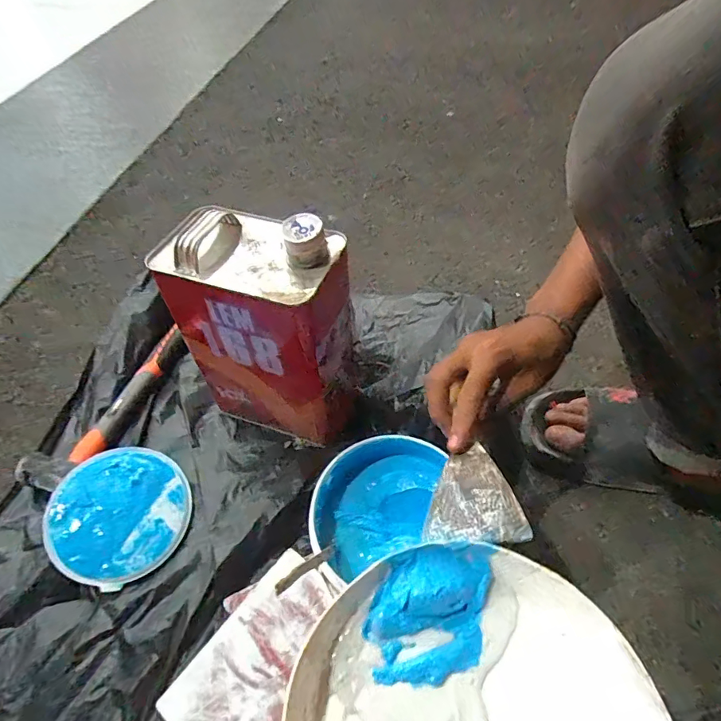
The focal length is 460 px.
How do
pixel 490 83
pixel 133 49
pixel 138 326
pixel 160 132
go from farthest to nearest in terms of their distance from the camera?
1. pixel 133 49
2. pixel 490 83
3. pixel 160 132
4. pixel 138 326

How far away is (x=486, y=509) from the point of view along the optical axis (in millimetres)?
330

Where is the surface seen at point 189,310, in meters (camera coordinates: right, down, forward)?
(-0.163, -0.048, 0.440)

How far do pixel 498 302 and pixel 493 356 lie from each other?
1.148 ft

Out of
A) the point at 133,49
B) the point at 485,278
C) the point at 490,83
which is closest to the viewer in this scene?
the point at 485,278

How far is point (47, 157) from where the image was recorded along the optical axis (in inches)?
36.22

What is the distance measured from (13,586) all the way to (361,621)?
0.396 m

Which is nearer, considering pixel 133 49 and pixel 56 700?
pixel 56 700

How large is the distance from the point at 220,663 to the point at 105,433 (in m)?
0.293

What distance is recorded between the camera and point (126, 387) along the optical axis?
1.941ft

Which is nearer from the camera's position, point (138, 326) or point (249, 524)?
point (249, 524)

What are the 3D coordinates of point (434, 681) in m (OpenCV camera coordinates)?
(0.045, 0.198, 0.284)

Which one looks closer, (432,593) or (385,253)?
(432,593)

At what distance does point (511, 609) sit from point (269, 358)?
292mm

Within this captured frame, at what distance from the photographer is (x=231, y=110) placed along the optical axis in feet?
3.679

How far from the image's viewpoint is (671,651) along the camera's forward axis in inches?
17.33

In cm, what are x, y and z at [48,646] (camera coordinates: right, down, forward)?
(-29.9, 27.4, 44.1)

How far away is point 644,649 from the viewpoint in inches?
17.39

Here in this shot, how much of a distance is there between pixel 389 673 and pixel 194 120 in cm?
113.3

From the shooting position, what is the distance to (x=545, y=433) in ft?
1.793

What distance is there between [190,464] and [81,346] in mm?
286

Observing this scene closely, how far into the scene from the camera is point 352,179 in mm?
925

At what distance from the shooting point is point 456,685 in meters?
0.283
